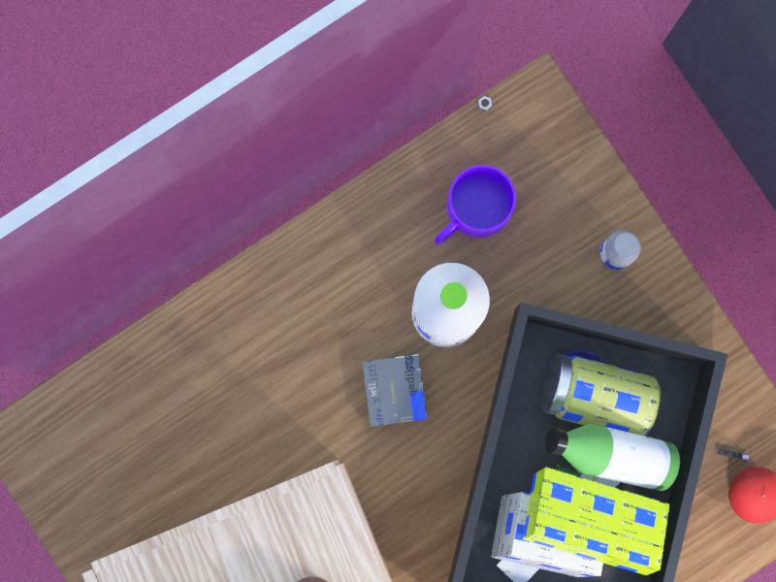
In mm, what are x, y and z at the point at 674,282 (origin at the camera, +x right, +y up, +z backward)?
(368, 11, -2563)

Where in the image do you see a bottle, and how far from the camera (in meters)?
(617, 455), 2.406 meters

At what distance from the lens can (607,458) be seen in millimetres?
2400

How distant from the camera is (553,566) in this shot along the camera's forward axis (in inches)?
95.75

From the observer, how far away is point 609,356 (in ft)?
8.376

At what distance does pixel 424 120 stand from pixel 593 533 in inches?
50.46

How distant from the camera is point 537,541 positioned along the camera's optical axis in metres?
2.393

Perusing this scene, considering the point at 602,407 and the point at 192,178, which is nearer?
the point at 602,407

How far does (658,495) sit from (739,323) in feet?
3.294

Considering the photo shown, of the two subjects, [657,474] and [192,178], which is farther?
[192,178]

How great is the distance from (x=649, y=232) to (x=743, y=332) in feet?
3.184

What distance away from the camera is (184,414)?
2550 mm

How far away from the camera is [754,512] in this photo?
2482mm

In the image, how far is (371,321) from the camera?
2.559 m

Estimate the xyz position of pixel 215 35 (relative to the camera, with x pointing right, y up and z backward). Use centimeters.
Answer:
(-30.4, 45.1, -352.3)

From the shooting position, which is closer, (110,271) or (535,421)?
(535,421)

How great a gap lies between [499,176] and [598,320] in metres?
0.228

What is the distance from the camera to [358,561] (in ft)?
7.495
